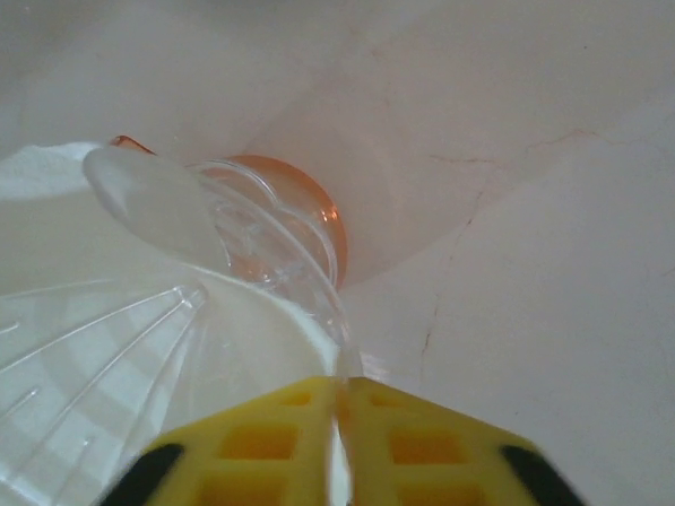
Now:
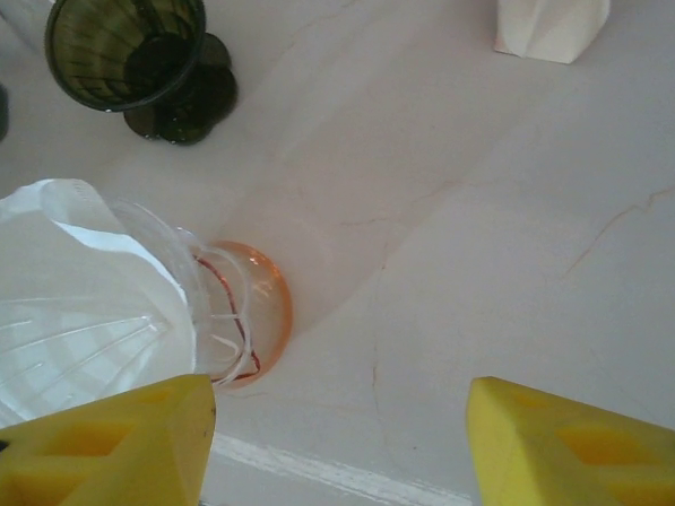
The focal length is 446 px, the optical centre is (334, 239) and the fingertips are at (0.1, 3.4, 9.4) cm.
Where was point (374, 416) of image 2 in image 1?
[416, 383]
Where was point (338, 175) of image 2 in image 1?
[443, 87]
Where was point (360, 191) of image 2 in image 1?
[466, 116]
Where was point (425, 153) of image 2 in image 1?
[564, 83]
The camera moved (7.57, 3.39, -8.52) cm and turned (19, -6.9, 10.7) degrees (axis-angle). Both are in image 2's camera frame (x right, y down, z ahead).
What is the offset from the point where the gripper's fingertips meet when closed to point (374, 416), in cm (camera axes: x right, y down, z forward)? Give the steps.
In image 1: (416, 383)
Lens distortion: small
Corrected for the turn = (416, 383) rotated by (-19, 6.9, -10.7) degrees = (542, 553)
Disparity in x = 542 - 374 = 168 px
Pixels from centre = 542 - 334 = 208 px
Depth = (focal length * move right - pixels from centre * move ahead) / disparity = (446 * 7.57 - 208 * (-8.52)) / 168 = (3376.22 - (-1772.16)) / 168 = 5148.38 / 168 = 30.6 cm
Right of the camera = (x - centre x) * depth / focal length = (374 - 334) * 30.6 / 446 = 2.7 cm
Down from the camera = (y - centre y) * depth / focal length = (416 - 239) * 30.6 / 446 = 12.1 cm
From the fingertips = (right, down, depth) - fingertips = (2.7, 12.1, 30.6) - (0.1, 3.4, 9.4) = (2.6, 8.7, 21.2) cm
Between the fingers? no
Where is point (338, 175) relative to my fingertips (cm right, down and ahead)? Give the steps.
In image 1: (443, 87)
Lens distortion: small
Corrected for the turn = (443, 87) rotated by (-19, 6.9, -10.7) degrees = (477, 216)
Disparity in x = 477 - 338 = 139 px
Pixels from centre = 477 - 334 = 143 px
Depth = (focal length * move right - pixels from centre * move ahead) / disparity = (446 * 7.57 - 143 * (-8.52)) / 139 = (3376.22 - (-1218.36)) / 139 = 4594.58 / 139 = 33.1 cm
Right of the camera = (x - centre x) * depth / focal length = (338 - 334) * 33.1 / 446 = 0.3 cm
Down from the camera = (y - centre y) * depth / focal length = (175 - 239) * 33.1 / 446 = -4.7 cm
From the fingertips = (right, down, depth) - fingertips = (0.3, -4.7, 33.1) - (0.1, 3.4, 9.4) = (0.2, -8.1, 23.7) cm
Between the fingers? no
